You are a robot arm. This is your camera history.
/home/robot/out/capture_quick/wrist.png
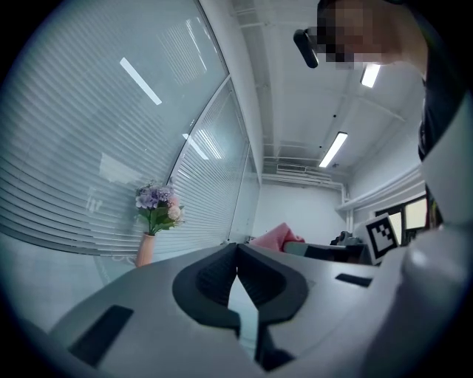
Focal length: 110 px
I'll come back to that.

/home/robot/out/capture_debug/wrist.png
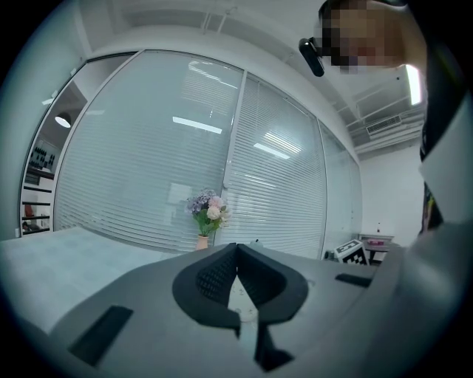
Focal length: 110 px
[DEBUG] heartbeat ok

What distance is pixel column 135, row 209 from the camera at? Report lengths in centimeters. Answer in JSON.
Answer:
{"answer_cm": 42}
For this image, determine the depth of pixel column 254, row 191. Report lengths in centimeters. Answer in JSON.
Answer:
{"answer_cm": 67}
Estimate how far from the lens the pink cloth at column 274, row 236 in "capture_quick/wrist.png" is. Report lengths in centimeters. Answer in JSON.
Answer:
{"answer_cm": 19}
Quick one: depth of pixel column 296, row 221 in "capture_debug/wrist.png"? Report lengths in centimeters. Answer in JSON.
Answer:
{"answer_cm": 78}
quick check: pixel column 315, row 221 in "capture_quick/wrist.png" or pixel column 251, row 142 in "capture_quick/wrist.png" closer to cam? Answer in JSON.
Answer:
{"answer": "pixel column 251, row 142 in \"capture_quick/wrist.png\""}
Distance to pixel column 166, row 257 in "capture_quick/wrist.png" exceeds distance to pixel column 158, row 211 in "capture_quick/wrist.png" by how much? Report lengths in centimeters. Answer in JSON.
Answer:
{"answer_cm": 12}
